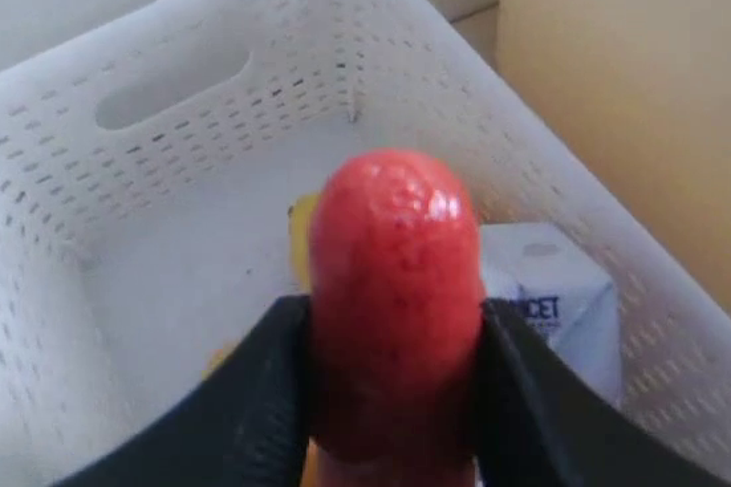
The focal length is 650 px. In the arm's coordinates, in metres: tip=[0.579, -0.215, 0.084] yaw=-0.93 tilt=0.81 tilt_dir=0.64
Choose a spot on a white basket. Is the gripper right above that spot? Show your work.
White basket: at (129, 210)
Spot straight below the gripper: (399, 344)
Gap right in the picture ≈ -0.099 m
Gap up in the picture ≈ 0.070 m
Picture right, in the arm's axes = (cos(yaw), sin(yaw)) = (cos(-0.93), sin(-0.93)) = (0.598, -0.802)
Picture up, in the arm's axes = (-sin(yaw), cos(yaw)) = (0.802, 0.598)
Move = gap right × picture right + gap up × picture up = -0.099 × (0.598, -0.802) + 0.070 × (0.802, 0.598) = (-0.003, 0.121) m
New position = tip + move = (0.579, -0.215) + (-0.003, 0.121) = (0.576, -0.094) m
Distance to move = √((-0.003)² + 0.121²) = 0.121 m
Lined up (within 0.02 m)? 0.121 ≥ 0.02, so no
